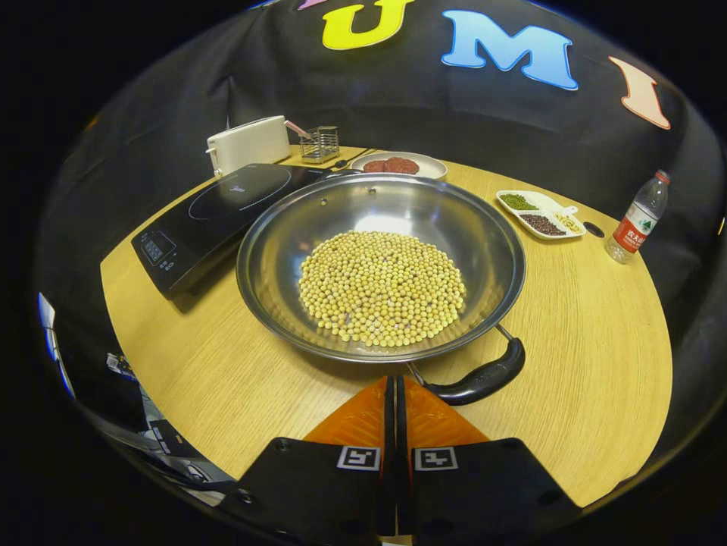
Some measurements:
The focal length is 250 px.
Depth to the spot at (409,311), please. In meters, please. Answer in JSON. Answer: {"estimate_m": 0.225}
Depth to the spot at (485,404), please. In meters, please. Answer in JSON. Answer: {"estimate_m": 0.159}
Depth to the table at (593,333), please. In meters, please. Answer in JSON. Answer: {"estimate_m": 0.183}
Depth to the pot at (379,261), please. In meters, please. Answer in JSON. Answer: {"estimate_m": 0.274}
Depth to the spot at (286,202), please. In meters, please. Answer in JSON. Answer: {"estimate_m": 0.267}
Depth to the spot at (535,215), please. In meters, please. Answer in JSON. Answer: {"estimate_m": 0.347}
